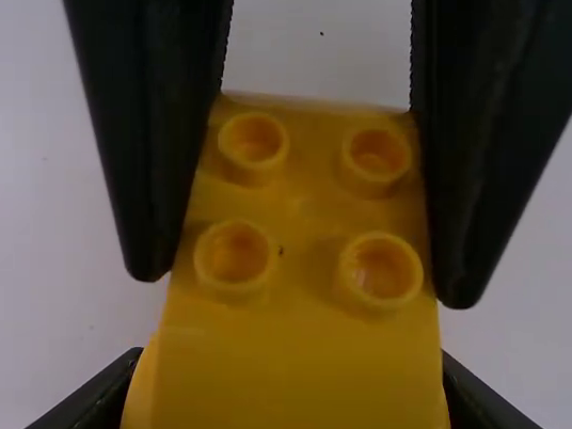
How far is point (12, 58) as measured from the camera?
0.483 feet

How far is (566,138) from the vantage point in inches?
5.28

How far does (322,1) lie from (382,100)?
2.09 inches

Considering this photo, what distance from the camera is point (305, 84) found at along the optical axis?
0.467 ft

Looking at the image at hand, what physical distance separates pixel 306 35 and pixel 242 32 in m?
0.02

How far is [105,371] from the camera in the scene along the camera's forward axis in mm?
77

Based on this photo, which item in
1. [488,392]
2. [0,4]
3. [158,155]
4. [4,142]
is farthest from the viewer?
[0,4]

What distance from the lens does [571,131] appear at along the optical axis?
135mm

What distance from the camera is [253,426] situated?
50 millimetres

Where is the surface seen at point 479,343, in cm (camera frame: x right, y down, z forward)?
(4.9, 3.2, 10.4)

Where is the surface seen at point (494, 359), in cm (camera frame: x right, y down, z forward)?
(5.2, 3.6, 10.3)

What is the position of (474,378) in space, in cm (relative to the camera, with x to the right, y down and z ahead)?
(3.5, 3.0, 7.7)

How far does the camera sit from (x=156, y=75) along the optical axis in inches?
1.65

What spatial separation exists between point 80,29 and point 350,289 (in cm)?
4.0

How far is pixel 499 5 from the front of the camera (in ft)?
0.14

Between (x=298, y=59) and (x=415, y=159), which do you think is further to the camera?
(x=298, y=59)

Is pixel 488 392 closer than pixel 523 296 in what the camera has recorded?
Yes

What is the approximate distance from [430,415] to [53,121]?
137 millimetres

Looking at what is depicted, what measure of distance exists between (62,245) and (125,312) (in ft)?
0.09

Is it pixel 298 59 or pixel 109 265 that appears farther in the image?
pixel 298 59

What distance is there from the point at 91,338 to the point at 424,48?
0.10m

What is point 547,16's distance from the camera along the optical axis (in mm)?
38

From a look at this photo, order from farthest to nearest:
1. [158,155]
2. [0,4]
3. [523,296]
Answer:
[0,4]
[523,296]
[158,155]
